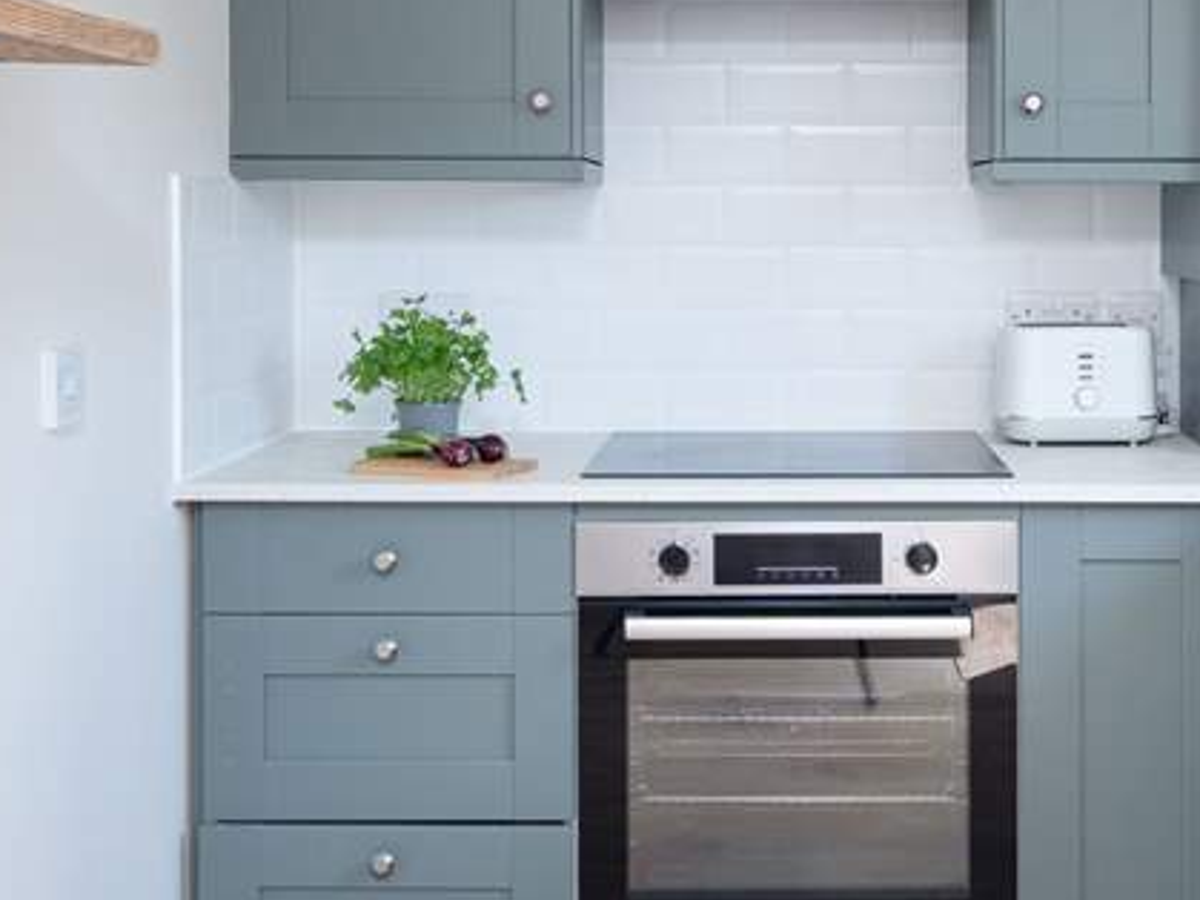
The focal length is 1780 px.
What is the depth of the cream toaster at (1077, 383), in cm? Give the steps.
Endpoints: (992, 383), (1158, 383)
Real span ≈ 27.8 cm
Apparent span = 1158 - 992 = 166 px
Distance from the camera = focal length * real span / apparent span = 1780 * 27.8 / 166 = 298.1 cm
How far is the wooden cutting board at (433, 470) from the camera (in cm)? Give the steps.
Endpoints: (351, 469), (537, 471)
Real span ≈ 28.4 cm
Apparent span = sqrt((537 - 351)^2 + (471 - 469)^2) = 186 px
Distance from the camera = focal length * real span / apparent span = 1780 * 28.4 / 186 = 271.8 cm
